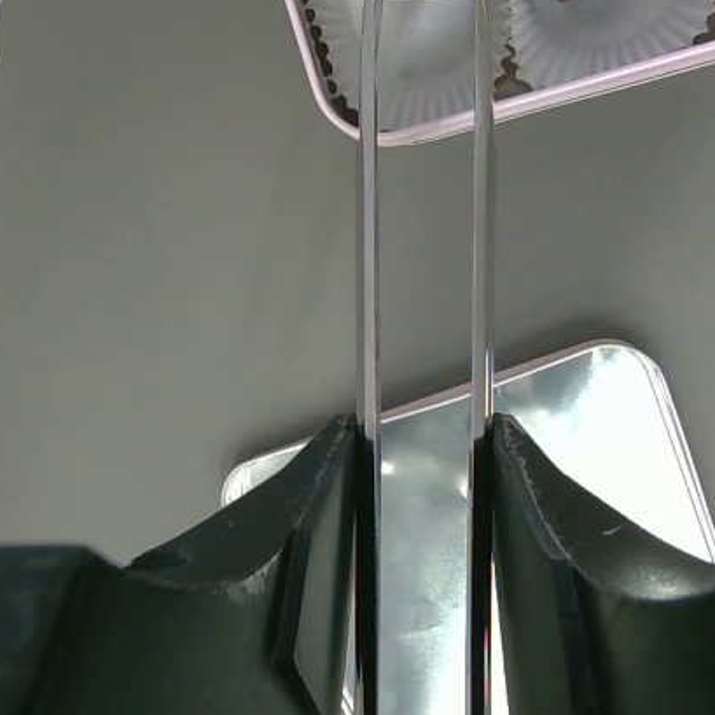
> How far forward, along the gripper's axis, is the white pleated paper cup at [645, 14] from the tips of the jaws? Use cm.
12.6 centimeters
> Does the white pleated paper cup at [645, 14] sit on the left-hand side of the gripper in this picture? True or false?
false
